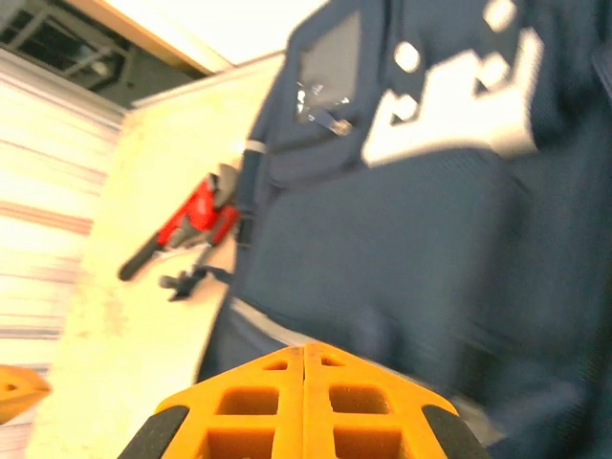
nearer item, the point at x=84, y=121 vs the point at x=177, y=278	The point at x=177, y=278
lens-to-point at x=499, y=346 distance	172 mm
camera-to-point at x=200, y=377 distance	328 mm
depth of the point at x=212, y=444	61 mm
